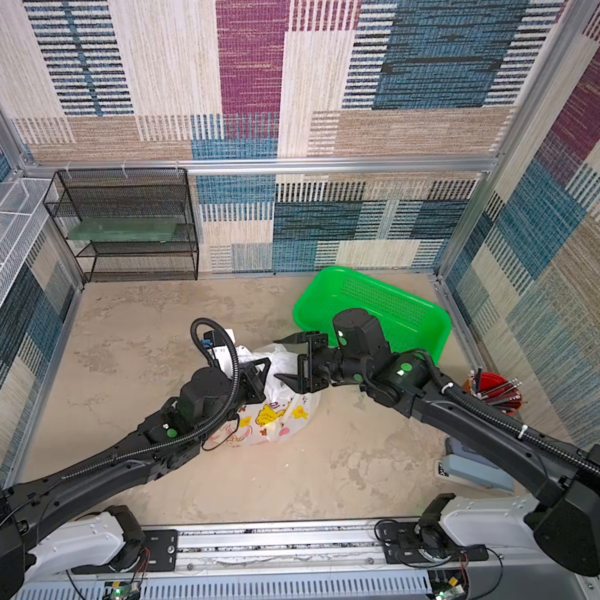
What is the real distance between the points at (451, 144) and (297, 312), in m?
0.57
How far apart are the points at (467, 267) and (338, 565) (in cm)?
89.1
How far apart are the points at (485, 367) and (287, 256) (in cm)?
65.5
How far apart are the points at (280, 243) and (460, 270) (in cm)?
56.6
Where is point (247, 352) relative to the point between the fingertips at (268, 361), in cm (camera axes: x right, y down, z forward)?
-4.2, -2.0, -1.5
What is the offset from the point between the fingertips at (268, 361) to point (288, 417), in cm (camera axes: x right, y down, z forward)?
4.7, 13.2, 7.7
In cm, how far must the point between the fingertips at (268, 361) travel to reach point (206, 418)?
21.3
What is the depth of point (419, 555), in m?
0.74
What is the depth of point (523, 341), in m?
0.92
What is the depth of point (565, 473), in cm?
41.9
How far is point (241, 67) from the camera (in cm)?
79.4
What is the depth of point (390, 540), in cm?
75.4
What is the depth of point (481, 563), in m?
0.74
